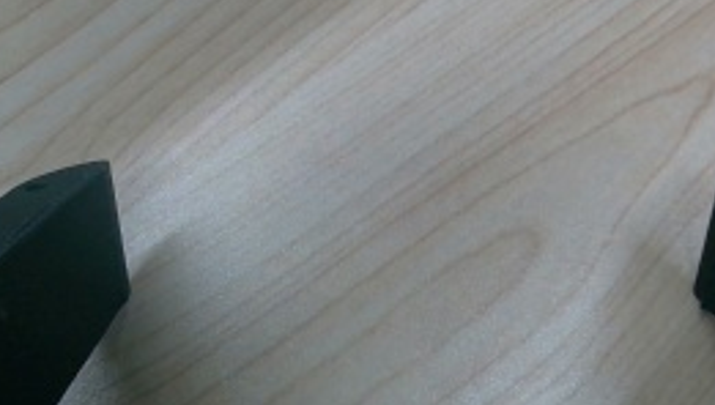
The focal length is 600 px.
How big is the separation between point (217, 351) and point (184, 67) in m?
0.075

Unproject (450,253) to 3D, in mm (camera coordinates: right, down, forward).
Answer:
(21, 12, 137)

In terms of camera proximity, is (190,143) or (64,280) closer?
(64,280)

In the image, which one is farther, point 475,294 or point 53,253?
point 475,294

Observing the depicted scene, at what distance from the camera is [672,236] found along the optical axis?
138 millimetres

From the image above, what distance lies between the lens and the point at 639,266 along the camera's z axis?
0.444 feet

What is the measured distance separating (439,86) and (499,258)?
0.048 m

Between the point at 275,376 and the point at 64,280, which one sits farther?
the point at 275,376

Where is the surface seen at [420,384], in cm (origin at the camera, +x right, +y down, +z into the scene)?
(1.3, 3.8, 12.6)

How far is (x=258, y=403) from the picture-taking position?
0.125m

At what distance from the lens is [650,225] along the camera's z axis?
13.9 centimetres

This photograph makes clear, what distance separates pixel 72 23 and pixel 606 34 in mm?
147

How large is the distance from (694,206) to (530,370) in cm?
5.7

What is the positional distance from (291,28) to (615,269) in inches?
4.05

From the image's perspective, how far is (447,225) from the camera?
0.139 meters

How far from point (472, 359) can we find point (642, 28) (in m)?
0.103

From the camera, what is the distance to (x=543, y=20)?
0.531 feet

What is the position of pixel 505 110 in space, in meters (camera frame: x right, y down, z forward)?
(0.038, -0.024, 0.151)

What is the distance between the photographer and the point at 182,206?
0.463 feet

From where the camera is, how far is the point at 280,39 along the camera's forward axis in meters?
0.160

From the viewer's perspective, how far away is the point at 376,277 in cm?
13.5
